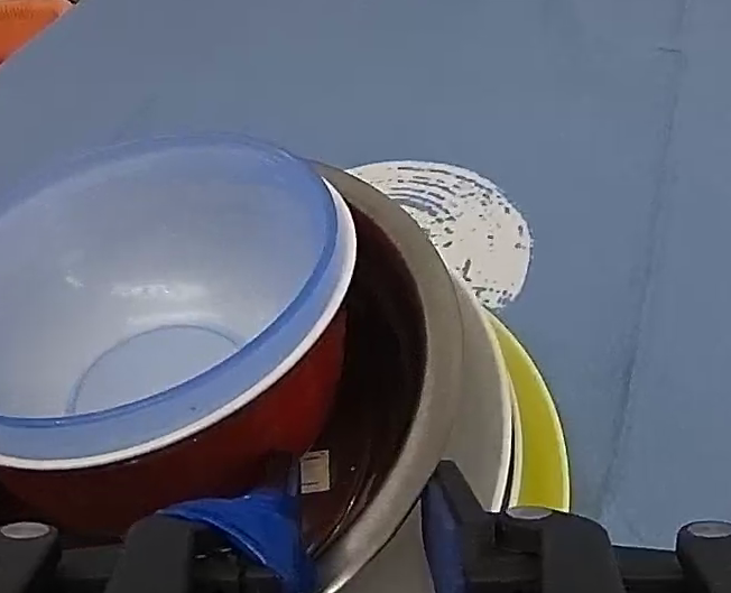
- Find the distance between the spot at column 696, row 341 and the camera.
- 9.1 in
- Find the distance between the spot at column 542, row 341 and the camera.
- 9.7 in
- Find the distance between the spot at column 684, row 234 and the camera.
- 10.4 in
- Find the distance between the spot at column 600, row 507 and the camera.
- 7.9 in
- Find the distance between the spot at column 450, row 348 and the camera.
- 6.2 in
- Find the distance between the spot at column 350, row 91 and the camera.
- 14.7 in
